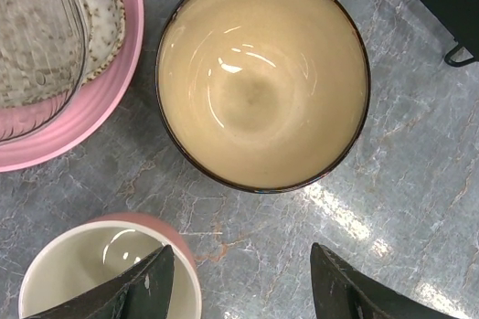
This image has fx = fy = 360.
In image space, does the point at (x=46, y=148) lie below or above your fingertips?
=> above
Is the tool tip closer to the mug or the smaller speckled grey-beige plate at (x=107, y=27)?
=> mug
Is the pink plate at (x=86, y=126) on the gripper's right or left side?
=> left
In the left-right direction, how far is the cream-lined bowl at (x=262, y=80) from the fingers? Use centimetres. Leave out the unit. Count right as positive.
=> 1.4
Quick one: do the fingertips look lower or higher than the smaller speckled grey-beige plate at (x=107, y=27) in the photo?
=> lower
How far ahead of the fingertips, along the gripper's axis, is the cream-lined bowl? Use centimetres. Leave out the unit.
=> 15.8
